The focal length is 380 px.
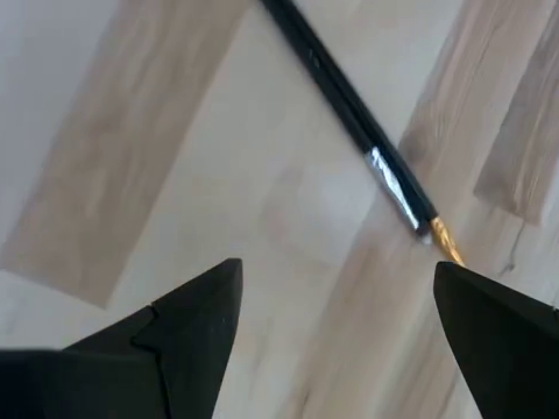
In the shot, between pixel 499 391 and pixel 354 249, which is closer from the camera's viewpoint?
pixel 499 391

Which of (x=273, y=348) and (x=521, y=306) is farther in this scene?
(x=273, y=348)

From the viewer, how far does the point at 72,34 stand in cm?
16.0

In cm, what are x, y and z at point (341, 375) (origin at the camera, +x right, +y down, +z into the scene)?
(2.9, 7.8, 17.4)

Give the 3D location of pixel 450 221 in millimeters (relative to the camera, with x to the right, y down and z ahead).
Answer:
(82, 6, 177)

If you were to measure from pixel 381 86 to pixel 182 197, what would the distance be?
10.3cm

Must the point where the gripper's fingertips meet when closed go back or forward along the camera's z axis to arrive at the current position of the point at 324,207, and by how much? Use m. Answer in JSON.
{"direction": "forward", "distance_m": 0.063}

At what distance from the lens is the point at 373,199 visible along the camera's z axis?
173 mm

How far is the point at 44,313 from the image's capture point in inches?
6.41

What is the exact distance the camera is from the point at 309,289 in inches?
6.76

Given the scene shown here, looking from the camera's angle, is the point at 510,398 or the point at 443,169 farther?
the point at 443,169

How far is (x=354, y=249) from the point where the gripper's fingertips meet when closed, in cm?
6.7

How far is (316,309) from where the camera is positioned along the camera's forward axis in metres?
0.172

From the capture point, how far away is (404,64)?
17.2cm

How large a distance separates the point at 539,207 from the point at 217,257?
160 millimetres

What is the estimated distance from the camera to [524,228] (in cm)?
18.0

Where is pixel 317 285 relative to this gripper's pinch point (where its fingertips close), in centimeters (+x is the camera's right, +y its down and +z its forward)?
(0.0, 1.6, 6.4)

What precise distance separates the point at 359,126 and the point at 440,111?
0.138 feet

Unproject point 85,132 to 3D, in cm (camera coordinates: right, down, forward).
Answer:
(-8.0, -3.2, 16.2)

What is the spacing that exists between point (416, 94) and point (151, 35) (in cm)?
12.0

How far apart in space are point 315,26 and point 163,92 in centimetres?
7.2

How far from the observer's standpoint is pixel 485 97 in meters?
0.176

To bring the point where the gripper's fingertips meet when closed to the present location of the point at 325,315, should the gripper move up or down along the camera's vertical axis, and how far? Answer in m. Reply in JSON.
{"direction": "down", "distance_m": 0.030}

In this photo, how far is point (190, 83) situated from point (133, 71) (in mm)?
24

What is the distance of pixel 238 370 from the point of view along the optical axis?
6.70 inches
